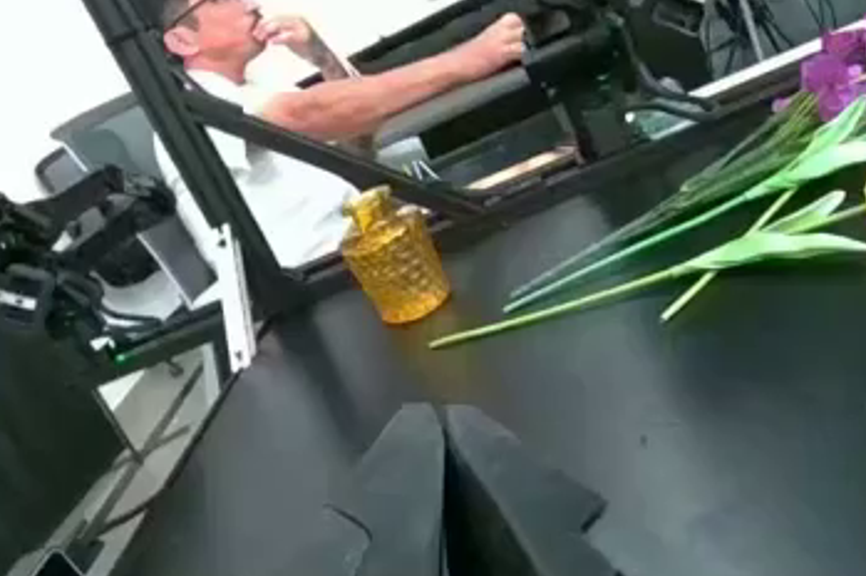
Going by the picture, should the long leaf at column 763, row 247 be shifted left or right to make it more off-centre?
right
Is the pixel column number of the long leaf lower than that of the image's centre column?
no
